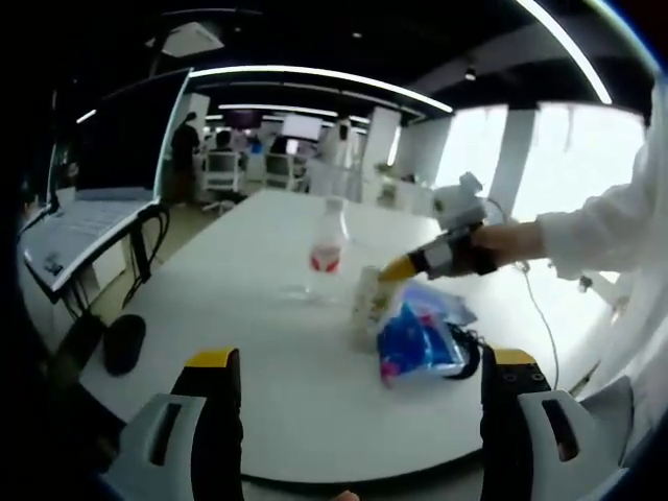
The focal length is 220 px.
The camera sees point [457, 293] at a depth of fifty centimetres.
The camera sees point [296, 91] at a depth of four hundred ten centimetres.
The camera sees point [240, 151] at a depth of two hundred eighty-five centimetres.
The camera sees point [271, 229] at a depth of sixty-two centimetres.
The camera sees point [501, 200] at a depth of two hundred fifty-five centimetres.
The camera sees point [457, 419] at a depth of twenty centimetres.
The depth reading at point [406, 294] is forty-three centimetres.
